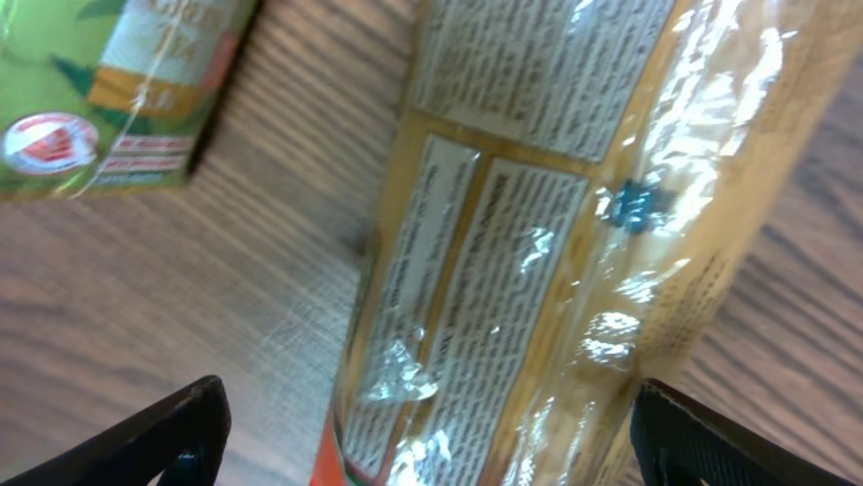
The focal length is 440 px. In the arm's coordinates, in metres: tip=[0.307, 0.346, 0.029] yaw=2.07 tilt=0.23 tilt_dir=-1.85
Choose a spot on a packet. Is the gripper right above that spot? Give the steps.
Packet: at (115, 65)
Going straight down, the gripper lands at: (426, 402)
Offset right in the image ≈ -0.060 m
Offset up in the image ≈ 0.069 m
Image right, in the arm's axes = (cos(yaw), sin(yaw)) = (cos(2.07), sin(2.07)) = (-0.479, 0.878)
Image up, in the arm's axes = (-sin(yaw), cos(yaw)) = (-0.878, -0.479)
Move = offset right · image right + offset up · image up = -0.060 · (-0.479, 0.878) + 0.069 · (-0.878, -0.479) = (-0.032, -0.086) m
New position = tip + move = (0.307, 0.346) + (-0.032, -0.086) = (0.275, 0.260) m
Length of the move = √((-0.032)² + (-0.086)²) = 0.092 m
Lined up (within 0.02 m)? 0.092 ≥ 0.02, so no
